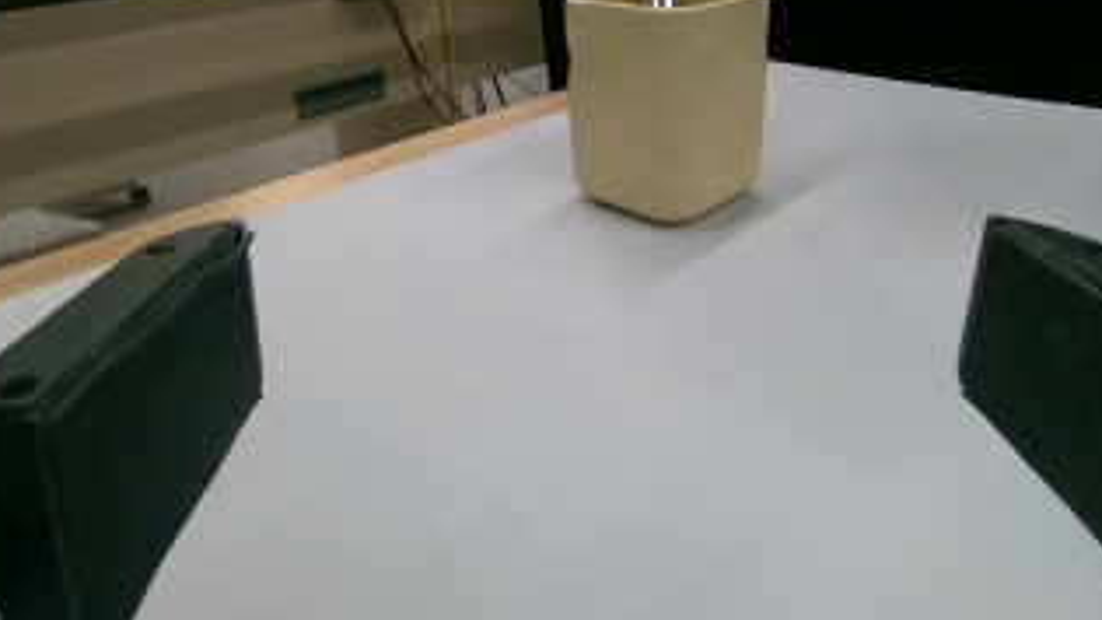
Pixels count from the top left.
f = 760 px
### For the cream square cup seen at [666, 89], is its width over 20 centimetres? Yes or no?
No

